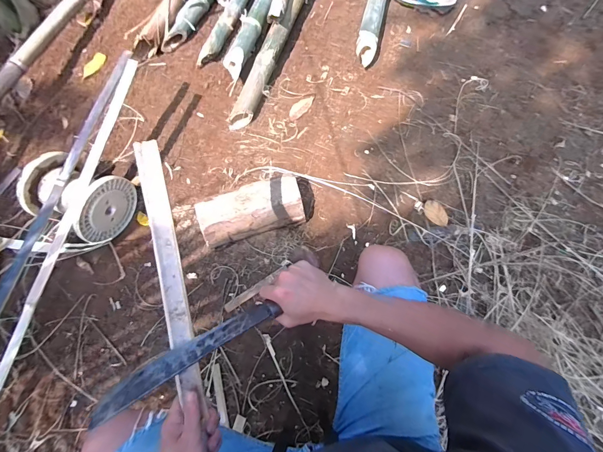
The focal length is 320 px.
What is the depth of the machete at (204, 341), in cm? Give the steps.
Edge pixels: (88, 429), (317, 258)
Physical span ≈ 42.4 cm
Span in the image = √((317 − 88)² + (429 − 258)²) = 286 px
Depth = focal length × physical span ÷ span in the image = 320 × 42.4 ÷ 286 = 47.4 cm
